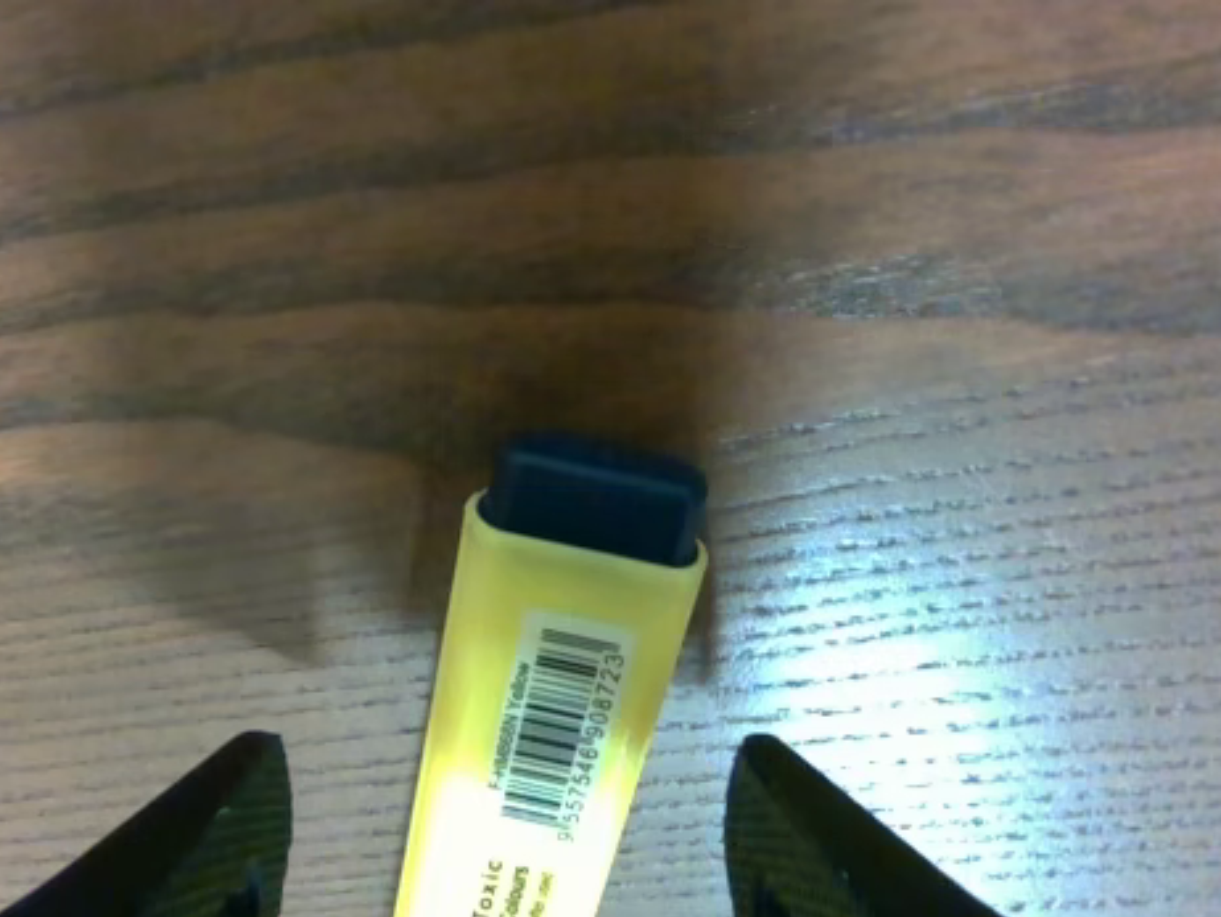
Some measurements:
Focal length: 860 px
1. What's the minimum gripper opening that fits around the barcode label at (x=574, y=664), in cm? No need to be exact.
1 cm
